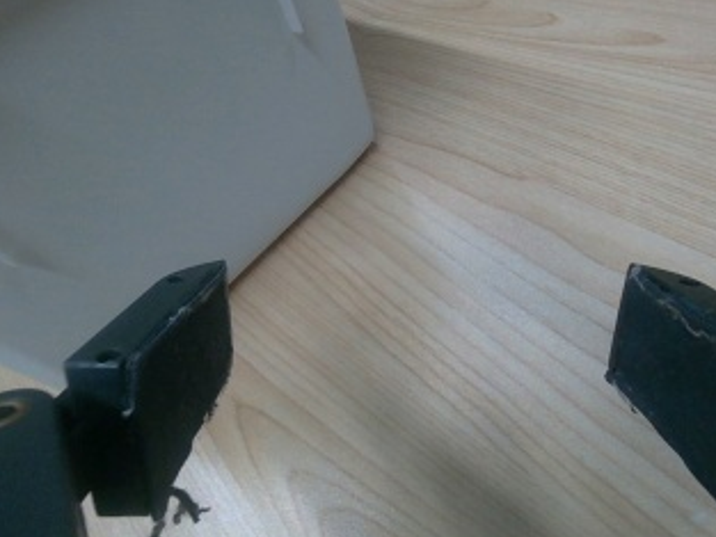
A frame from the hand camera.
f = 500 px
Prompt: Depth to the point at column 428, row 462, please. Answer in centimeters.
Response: Roughly 13.7 centimeters from the viewpoint.

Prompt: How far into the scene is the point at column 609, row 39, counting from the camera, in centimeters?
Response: Roughly 21.5 centimeters from the viewpoint.

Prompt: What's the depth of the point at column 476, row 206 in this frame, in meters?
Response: 0.183 meters from the camera.

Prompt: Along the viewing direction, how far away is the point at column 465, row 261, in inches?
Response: About 6.7 inches.

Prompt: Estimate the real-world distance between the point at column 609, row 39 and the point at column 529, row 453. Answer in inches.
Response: It's about 7.3 inches.

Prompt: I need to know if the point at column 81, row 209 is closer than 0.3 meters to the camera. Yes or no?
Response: yes

